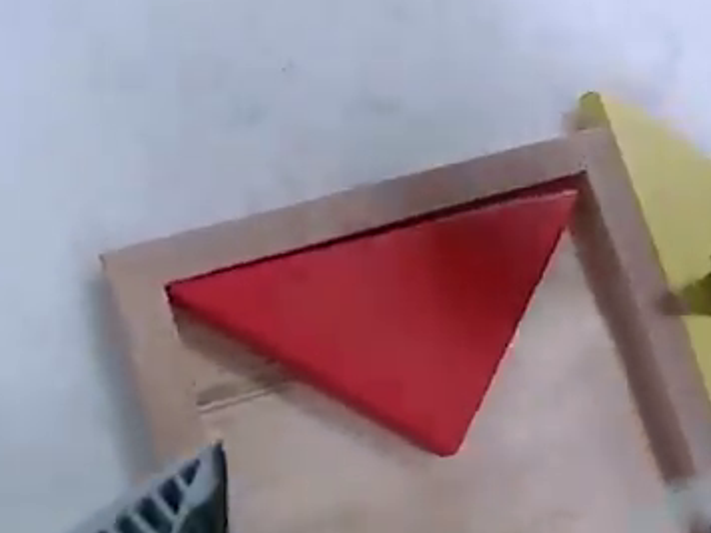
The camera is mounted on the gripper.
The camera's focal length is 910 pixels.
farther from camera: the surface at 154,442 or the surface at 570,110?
surface at 570,110
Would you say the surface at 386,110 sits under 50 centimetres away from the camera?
Yes.
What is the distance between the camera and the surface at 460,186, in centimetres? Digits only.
19
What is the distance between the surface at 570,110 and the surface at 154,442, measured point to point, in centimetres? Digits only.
12
